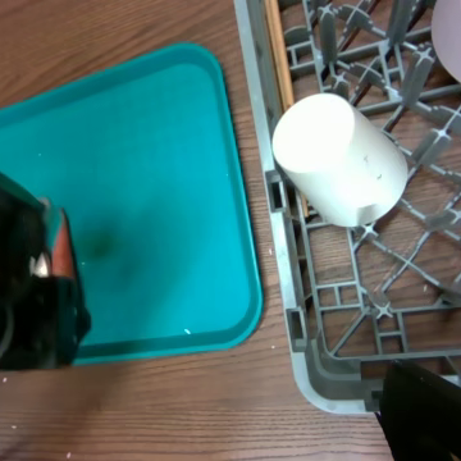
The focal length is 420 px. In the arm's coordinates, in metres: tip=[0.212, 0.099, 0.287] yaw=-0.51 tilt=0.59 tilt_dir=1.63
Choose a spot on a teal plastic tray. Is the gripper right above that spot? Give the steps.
Teal plastic tray: pixel (114, 145)
Going straight down, the gripper lands at: (284, 296)
Offset right in the image ≈ -0.191 m
Offset up in the image ≈ 0.145 m
Image right, in the arm's axes = (cos(yaw), sin(yaw)) = (cos(-0.51), sin(-0.51)) = (0.873, -0.488)
Image up, in the arm's axes = (-sin(yaw), cos(yaw)) = (0.488, 0.873)
Move = offset right × image right + offset up × image up = -0.191 × (0.873, -0.488) + 0.145 × (0.488, 0.873) = (-0.096, 0.220) m
Target = tip + move = (0.212, 0.099) + (-0.096, 0.220) = (0.116, 0.319) m
Length of the move = √((-0.096)² + 0.220²) = 0.240 m
Lined up (within 0.02 m)? 0.240 ≥ 0.02, so no
